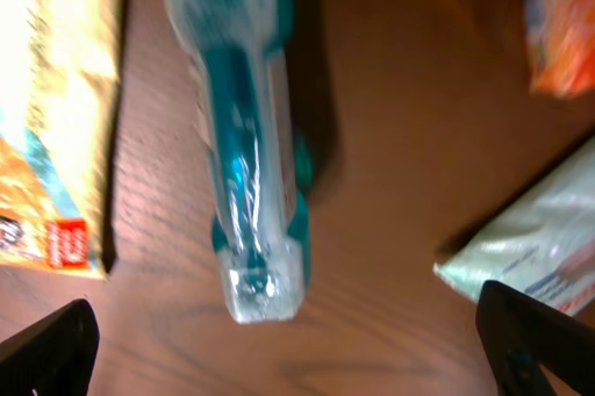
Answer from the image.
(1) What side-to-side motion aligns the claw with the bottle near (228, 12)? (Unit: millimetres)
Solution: left 13
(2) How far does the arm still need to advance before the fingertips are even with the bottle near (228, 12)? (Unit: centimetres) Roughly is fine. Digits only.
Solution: 4
